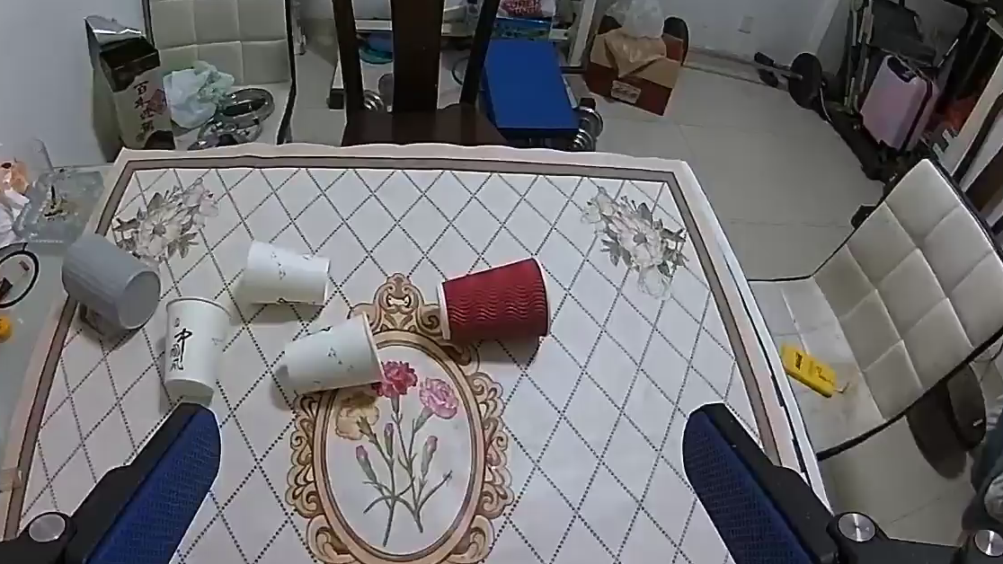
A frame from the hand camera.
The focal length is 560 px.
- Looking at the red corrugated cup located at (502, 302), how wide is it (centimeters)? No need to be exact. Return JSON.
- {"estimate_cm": 7}
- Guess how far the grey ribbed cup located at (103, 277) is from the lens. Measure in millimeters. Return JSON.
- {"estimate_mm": 510}
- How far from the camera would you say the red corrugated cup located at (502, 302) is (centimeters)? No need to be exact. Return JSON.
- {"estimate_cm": 55}
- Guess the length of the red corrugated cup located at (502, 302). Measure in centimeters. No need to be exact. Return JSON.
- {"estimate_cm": 11}
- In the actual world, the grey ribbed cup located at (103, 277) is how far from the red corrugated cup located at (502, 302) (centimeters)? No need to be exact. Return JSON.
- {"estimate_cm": 43}
